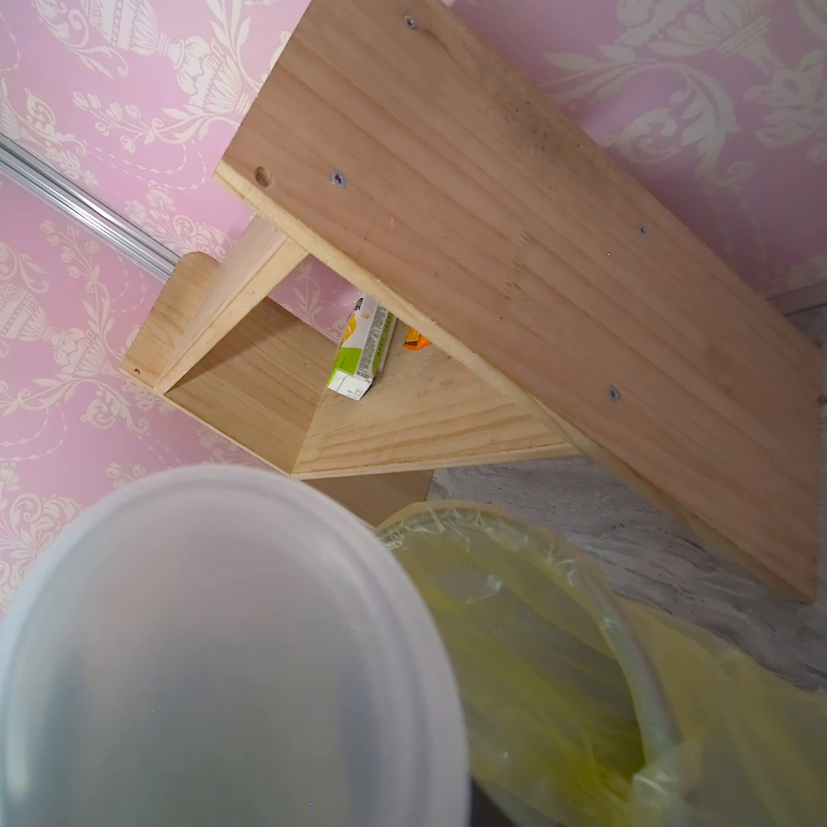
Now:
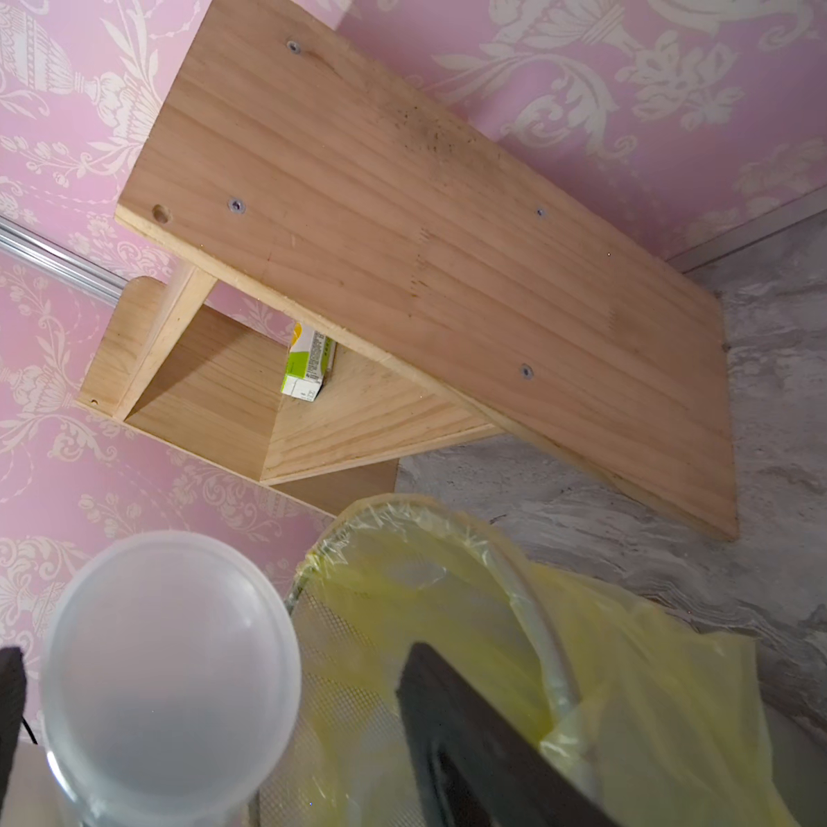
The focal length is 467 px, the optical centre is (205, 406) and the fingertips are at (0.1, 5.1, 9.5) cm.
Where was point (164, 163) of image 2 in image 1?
[272, 126]
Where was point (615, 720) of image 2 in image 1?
[717, 765]
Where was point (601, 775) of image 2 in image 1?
[700, 818]
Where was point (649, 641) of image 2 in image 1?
[736, 690]
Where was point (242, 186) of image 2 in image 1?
[346, 159]
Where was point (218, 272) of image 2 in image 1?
[312, 246]
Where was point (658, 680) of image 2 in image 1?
[756, 731]
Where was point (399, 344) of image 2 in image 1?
[487, 345]
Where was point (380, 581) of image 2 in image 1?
[429, 589]
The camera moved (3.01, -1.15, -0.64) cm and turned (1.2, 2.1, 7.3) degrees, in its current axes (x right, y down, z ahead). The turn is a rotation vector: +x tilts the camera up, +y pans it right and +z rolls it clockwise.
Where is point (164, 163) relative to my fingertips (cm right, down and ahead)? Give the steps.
In image 1: (272, 126)
Lens distortion: small
Without the rotation = (272, 126) rotated by (-1.2, -2.1, -7.3) degrees = (219, 135)
Parallax in x = 219 - 164 = 55 px
Pixels from centre = 219 - 205 = 14 px
Depth = (focal length * move right - pixels from centre * move ahead) / parallax = (467 * 3.01 - 14 * (-0.64)) / 55 = (1405.67 - (-8.96)) / 55 = 1414.63 / 55 = 25.7 cm
Right of the camera ~ -2.3 cm
Down from the camera ~ -12.5 cm
Offset = (right, down, depth) - fingertips = (-2.3, -12.5, 25.7) - (0.1, 5.1, 9.5) = (-2.4, -17.6, 16.2) cm
If I closed now, would that point be between the fingertips? no
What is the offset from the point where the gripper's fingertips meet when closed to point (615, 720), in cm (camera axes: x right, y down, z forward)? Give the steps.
In image 1: (717, 765)
Lens distortion: small
Without the rotation = (717, 765) rotated by (-1.2, -2.1, -7.3) degrees = (728, 700)
Parallax in x = 728 - 615 = 113 px
Pixels from centre = 728 - 205 = 523 px
Depth = (focal length * move right - pixels from centre * move ahead) / parallax = (467 * 3.01 - 523 * (-0.64)) / 113 = (1405.67 - (-334.72)) / 113 = 1740.39 / 113 = 15.4 cm
Right of the camera ~ 13.5 cm
Down from the camera ~ 9.7 cm
Offset = (right, down, depth) - fingertips = (13.5, 9.7, 15.4) - (0.1, 5.1, 9.5) = (13.4, 4.6, 5.9) cm
If I closed now, would that point be between the fingertips? no
